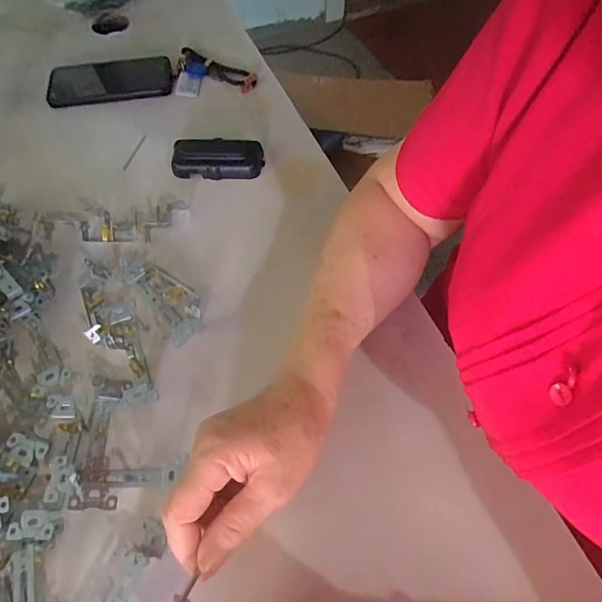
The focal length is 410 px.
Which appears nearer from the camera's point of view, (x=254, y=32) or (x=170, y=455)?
(x=170, y=455)

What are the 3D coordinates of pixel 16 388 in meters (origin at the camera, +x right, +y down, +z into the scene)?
(-0.255, 0.078, 0.370)

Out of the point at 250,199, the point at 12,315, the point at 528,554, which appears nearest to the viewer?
the point at 528,554

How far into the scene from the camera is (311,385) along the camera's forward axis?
0.297m

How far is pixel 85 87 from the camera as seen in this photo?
0.601 m

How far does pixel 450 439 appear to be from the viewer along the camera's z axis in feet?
1.159

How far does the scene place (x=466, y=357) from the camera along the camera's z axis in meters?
0.271

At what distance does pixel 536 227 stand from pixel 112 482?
14.00 inches

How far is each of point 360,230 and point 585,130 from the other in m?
0.194

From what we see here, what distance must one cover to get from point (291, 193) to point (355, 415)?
0.892ft

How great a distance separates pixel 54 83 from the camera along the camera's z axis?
606 millimetres

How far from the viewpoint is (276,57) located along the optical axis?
86.92 inches

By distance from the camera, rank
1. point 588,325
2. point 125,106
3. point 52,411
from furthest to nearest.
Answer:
point 125,106 → point 52,411 → point 588,325

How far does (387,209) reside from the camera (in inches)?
14.83

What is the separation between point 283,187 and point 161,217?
14.7cm

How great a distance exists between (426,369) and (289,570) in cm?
20.0

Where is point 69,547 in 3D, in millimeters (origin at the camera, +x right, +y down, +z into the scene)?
(-176, 188, 315)

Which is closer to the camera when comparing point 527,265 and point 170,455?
point 527,265

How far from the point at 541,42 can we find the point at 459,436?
28.8 centimetres

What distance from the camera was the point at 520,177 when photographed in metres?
0.235

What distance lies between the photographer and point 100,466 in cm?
34.0

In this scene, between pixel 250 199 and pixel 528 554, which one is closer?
pixel 528 554

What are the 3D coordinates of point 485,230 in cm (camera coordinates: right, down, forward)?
(11.5, -4.4, 25.5)
